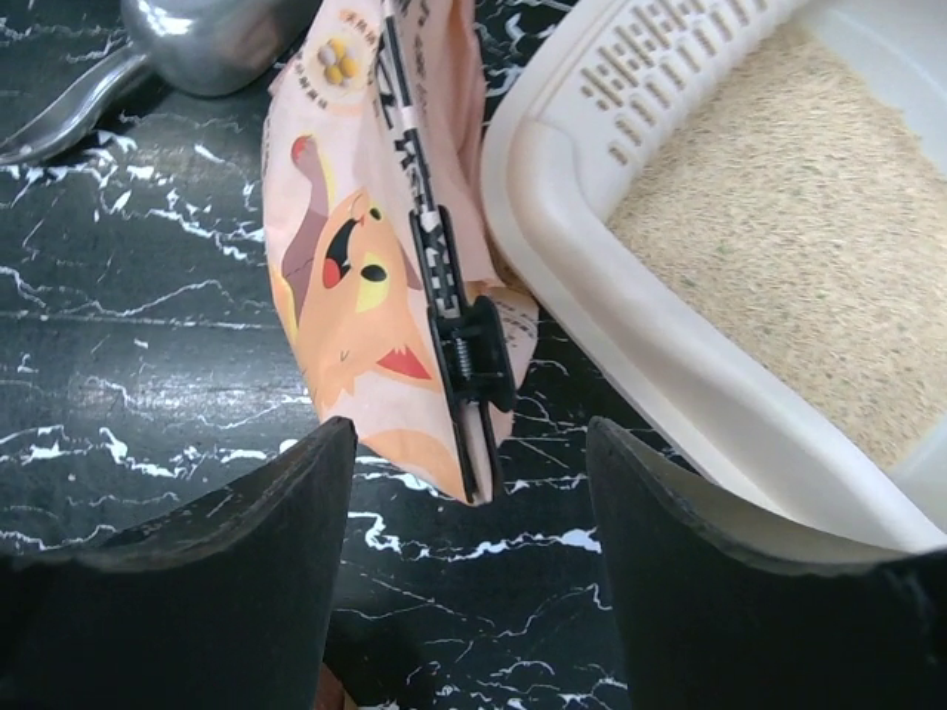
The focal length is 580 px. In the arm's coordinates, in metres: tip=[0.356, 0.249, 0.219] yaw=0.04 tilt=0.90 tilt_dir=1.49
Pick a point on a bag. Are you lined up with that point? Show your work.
Bag: at (346, 277)
Spot straight below the gripper: (457, 423)
Gap right in the picture ≈ -0.041 m
Gap up in the picture ≈ 0.059 m
Picture right, in the arm's axes = (cos(yaw), sin(yaw)) = (cos(0.04), sin(0.04)) = (0.999, 0.040)
Picture up, in the arm's axes = (-sin(yaw), cos(yaw)) = (-0.040, 0.999)
Move = gap right × picture right + gap up × picture up = -0.041 × (0.999, 0.040) + 0.059 × (-0.040, 0.999) = (-0.043, 0.057) m
Goal = tip + move = (0.356, 0.249) + (-0.043, 0.057) = (0.313, 0.306) m
Length of the move = √((-0.043)² + 0.057²) = 0.071 m
Lined up (within 0.02 m)? 0.071 ≥ 0.02, so no
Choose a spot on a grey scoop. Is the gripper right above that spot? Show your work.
Grey scoop: at (209, 48)
Spot straight below the gripper: (457, 423)
Gap right in the picture ≈ -0.119 m
Gap up in the picture ≈ 0.193 m
Picture right, in the arm's axes = (cos(yaw), sin(yaw)) = (cos(0.04), sin(0.04)) = (0.999, 0.040)
Picture up, in the arm's axes = (-sin(yaw), cos(yaw)) = (-0.040, 0.999)
Move = gap right × picture right + gap up × picture up = -0.119 × (0.999, 0.040) + 0.193 × (-0.040, 0.999) = (-0.127, 0.188) m
Goal = tip + move = (0.356, 0.249) + (-0.127, 0.188) = (0.229, 0.437) m
Length of the move = √((-0.127)² + 0.188²) = 0.227 m
Lined up (within 0.02 m)? 0.227 ≥ 0.02, so no
